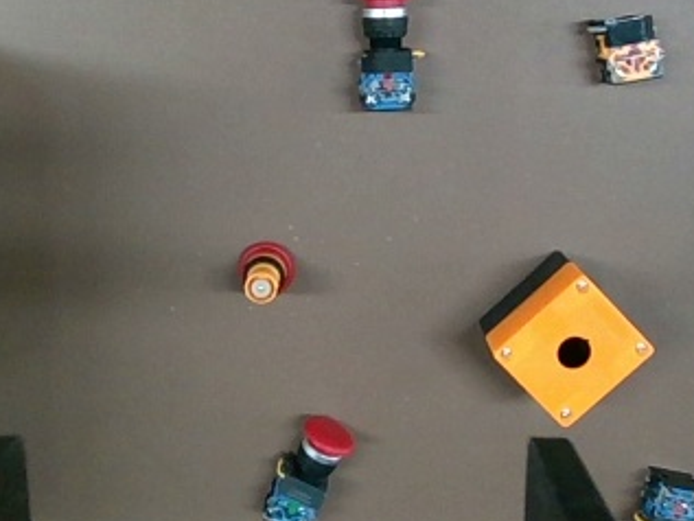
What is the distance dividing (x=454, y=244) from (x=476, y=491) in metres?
0.19

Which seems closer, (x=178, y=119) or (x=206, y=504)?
(x=178, y=119)

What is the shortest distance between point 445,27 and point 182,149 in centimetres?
19.5

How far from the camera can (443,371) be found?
615mm

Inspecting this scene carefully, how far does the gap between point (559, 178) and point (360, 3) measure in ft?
0.59

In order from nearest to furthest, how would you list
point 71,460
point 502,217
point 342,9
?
point 342,9 → point 502,217 → point 71,460

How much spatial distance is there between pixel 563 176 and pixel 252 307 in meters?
0.23

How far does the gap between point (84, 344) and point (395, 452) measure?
0.773 feet

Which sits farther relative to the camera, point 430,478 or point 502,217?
point 430,478

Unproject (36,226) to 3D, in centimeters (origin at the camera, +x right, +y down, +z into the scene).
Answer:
(-21.5, -2.4, 58.6)

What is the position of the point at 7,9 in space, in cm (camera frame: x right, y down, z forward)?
(-22.5, -16.6, 54.6)

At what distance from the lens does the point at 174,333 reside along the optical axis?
1.991 feet

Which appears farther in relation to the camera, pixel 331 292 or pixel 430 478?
pixel 430 478

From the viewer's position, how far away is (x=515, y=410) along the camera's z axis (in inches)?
24.55

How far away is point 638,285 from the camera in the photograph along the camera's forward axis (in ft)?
1.97

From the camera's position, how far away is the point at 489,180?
1.898 feet

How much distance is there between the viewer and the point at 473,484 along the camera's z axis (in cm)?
63.9

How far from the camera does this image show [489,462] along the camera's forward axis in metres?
0.64

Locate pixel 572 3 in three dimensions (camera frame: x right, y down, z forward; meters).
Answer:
(0.149, -0.170, 0.547)

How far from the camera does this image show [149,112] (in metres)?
0.56

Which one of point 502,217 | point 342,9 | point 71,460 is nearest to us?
point 342,9

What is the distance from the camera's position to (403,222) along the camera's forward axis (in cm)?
58.6

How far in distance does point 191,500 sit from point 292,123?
0.943 ft
